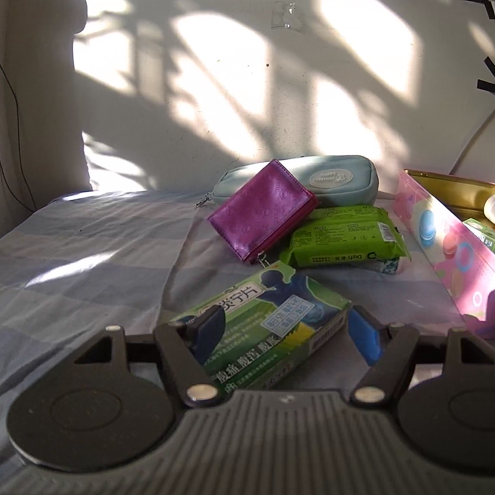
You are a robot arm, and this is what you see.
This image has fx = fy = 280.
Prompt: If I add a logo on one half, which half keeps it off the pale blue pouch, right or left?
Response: left

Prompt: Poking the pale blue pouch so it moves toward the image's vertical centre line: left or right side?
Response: right

